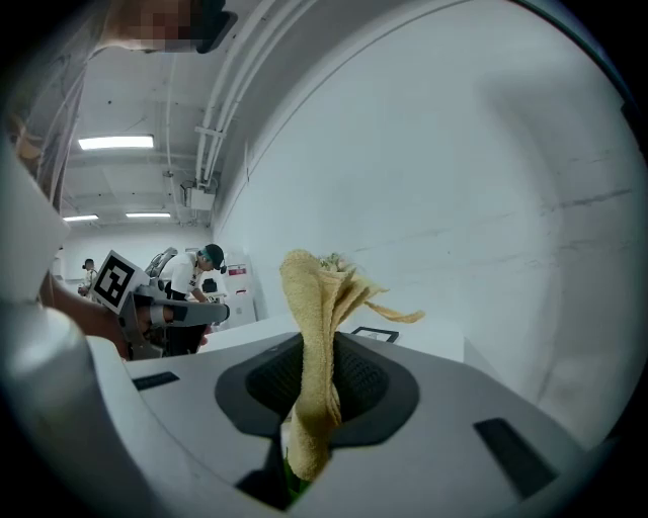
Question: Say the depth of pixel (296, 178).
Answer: Around 35.4 inches.

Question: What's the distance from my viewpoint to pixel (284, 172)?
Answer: That's 39.9 inches.

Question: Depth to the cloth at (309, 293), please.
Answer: Its depth is about 3.9 inches.

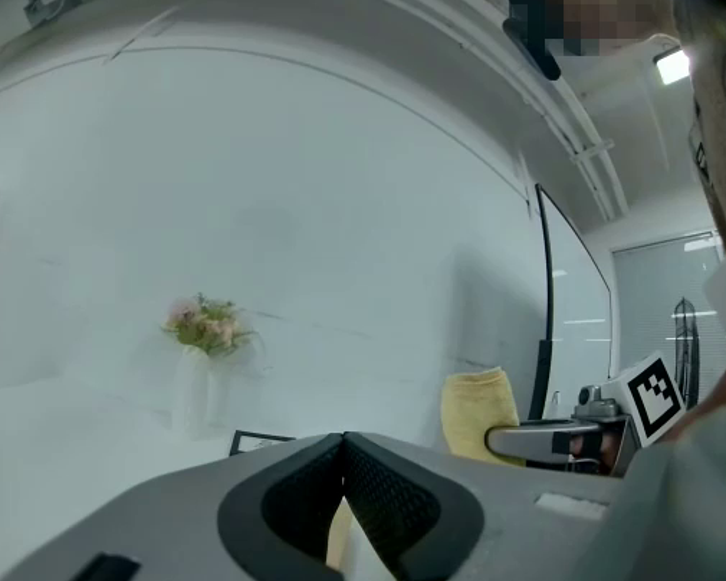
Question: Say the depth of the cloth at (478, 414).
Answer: Around 7.2 inches.

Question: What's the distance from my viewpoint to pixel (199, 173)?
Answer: That's 20.8 inches.

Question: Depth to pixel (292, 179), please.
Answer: Its depth is about 25.2 inches.

